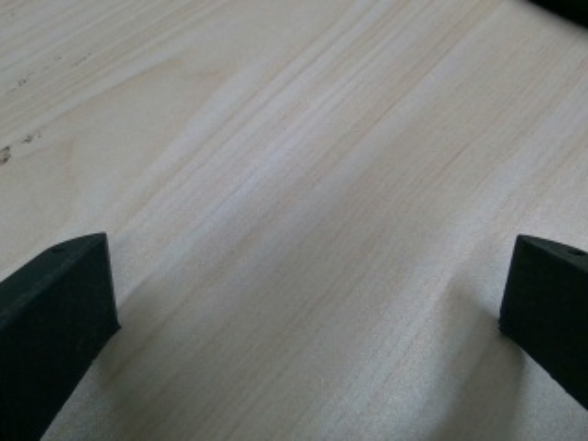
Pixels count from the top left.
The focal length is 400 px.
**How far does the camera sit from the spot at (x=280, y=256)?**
Estimated at 105 millimeters.

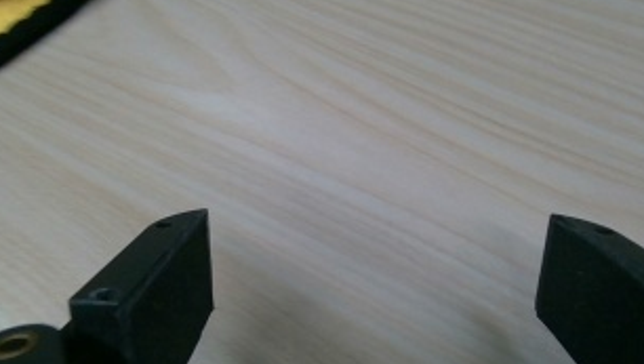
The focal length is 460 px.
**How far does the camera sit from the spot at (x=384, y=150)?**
Estimated at 140 millimeters.

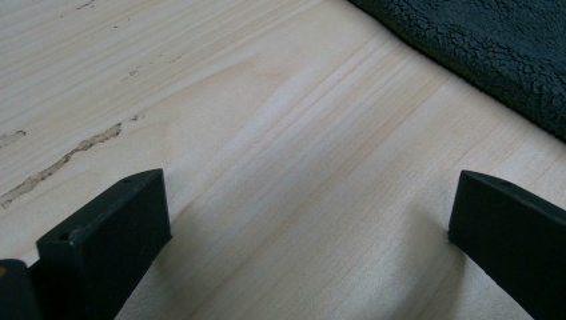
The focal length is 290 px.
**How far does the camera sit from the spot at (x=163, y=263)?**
Estimated at 92 millimeters.

